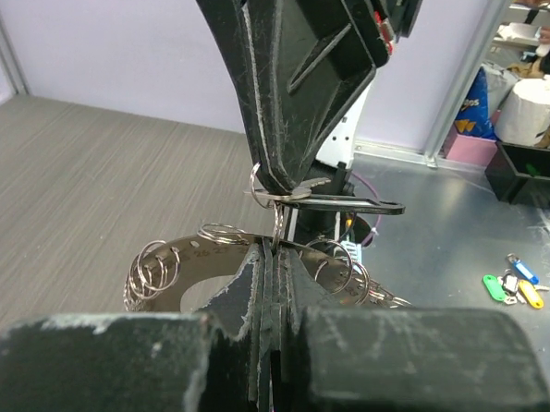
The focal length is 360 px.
Query: What's the depth to the spot at pixel (400, 280)?
(A) 58.3cm
(B) 278.1cm
(C) 607.6cm
(D) 127.3cm
Result: A
Query: What distance is there between the spot at pixel (190, 169) and the spot at pixel (178, 42)?
(A) 55.9cm
(B) 13.1cm
(C) 6.4cm
(D) 27.1cm
Result: D
Query: depth from camera for the spot at pixel (334, 90)
(A) 57.3cm
(B) 30.2cm
(C) 15.9cm
Result: C
Query: Depth-wise, the spot at pixel (399, 225) or the spot at pixel (403, 117): which comes first?
(A) the spot at pixel (399, 225)
(B) the spot at pixel (403, 117)
Result: A
Query: At what distance from the camera does the spot at pixel (222, 163) appear?
(A) 21.8cm
(B) 76.2cm
(C) 40.8cm
(D) 11.7cm
Result: B
Query: So how far away from us is the spot at pixel (178, 42) in this picture?
(A) 76.2cm
(B) 42.5cm
Result: A
Query: Depth reading at the spot at pixel (190, 169)?
(A) 50.7cm
(B) 73.6cm
(C) 155.3cm
(D) 107.0cm
Result: B
